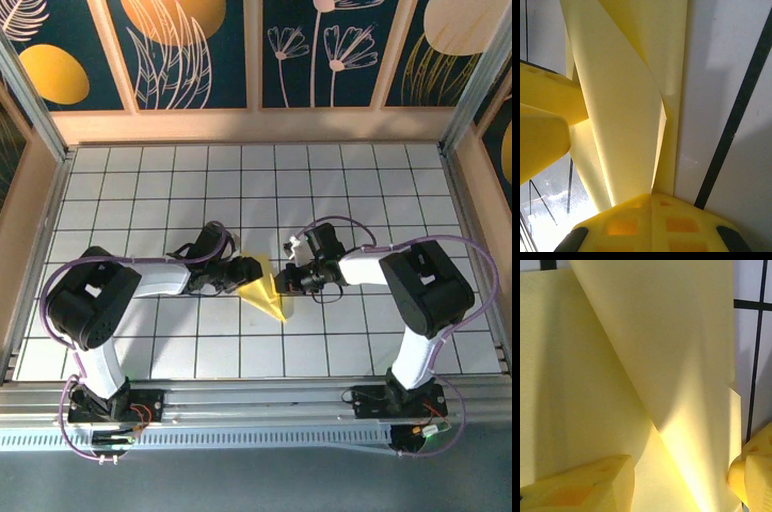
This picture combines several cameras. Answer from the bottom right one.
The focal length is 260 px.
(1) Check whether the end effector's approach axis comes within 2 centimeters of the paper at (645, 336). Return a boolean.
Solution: false
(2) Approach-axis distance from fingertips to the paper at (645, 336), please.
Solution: about 8 millimeters
